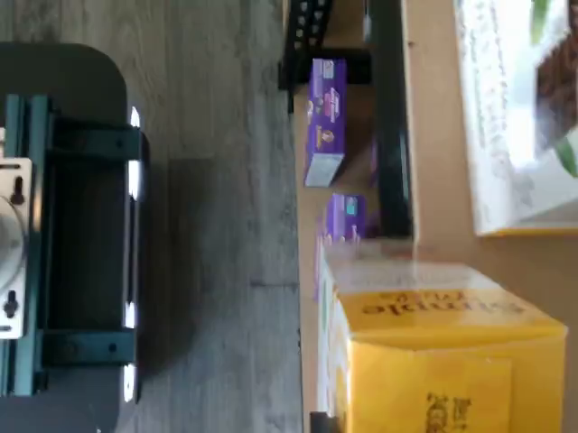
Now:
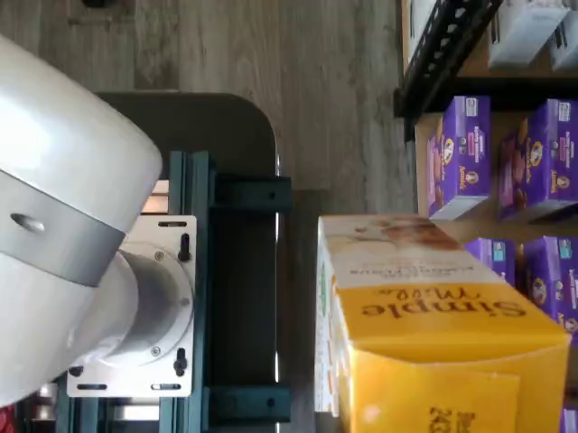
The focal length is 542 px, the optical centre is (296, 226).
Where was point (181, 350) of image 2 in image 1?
[13, 292]
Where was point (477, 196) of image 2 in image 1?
[332, 154]
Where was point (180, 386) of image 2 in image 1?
[10, 328]
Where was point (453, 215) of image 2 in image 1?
[326, 179]
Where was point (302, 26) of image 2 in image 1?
out of view
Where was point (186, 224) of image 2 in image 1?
[19, 166]
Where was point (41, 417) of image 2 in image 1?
out of view
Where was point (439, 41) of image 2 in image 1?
[299, 4]
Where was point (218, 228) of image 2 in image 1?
[64, 177]
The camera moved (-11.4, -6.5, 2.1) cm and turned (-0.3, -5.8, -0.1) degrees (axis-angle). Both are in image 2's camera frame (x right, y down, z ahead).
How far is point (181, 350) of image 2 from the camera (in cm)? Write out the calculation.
Same point in image 1: (13, 292)
Lens distortion: small
Without the rotation = (13, 292) rotated by (0.3, 5.8, 0.1) degrees = (80, 286)
Disparity in x = 80 − 181 = -101 px
Pixels from centre = 80 − 296 = -216 px
Depth = (focal length × move right − pixels from centre × move ahead) ÷ disparity = (542 × (-11.4) − (-216) × 2.1) ÷ (-101) = (-6178.8 − (-453.6)) ÷ (-101) = -5725.2 ÷ (-101) = 56.7 cm
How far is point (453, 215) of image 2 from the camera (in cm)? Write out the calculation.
Same point in image 1: (326, 179)
Lens distortion: small
Without the rotation = (326, 179) rotated by (0.3, 5.8, 0.1) degrees = (382, 176)
Disparity in x = 382 − 453 = -71 px
Pixels from centre = 382 − 296 = 86 px
Depth = (focal length × move right − pixels from centre × move ahead) ÷ disparity = (542 × (-11.4) − 86 × 2.1) ÷ (-71) = (-6178.8 − 180.6) ÷ (-71) = -6359.4 ÷ (-71) = 89.6 cm
